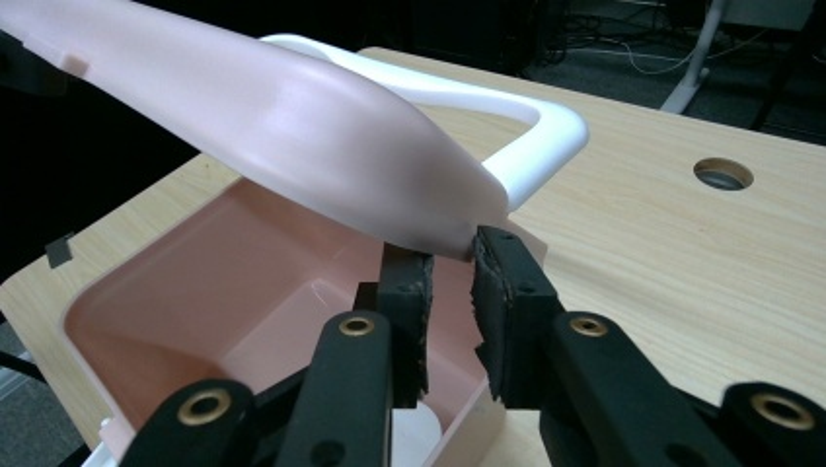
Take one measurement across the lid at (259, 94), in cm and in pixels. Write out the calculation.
True size ≈ 2.5 cm
Edge pixels: (226, 165), (281, 49)
Apparent size = sqrt((281 - 226)^2 + (165 - 49)^2) = 128 px
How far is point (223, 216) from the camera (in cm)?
29.0
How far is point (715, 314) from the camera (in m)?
0.315
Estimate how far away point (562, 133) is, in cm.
16.3
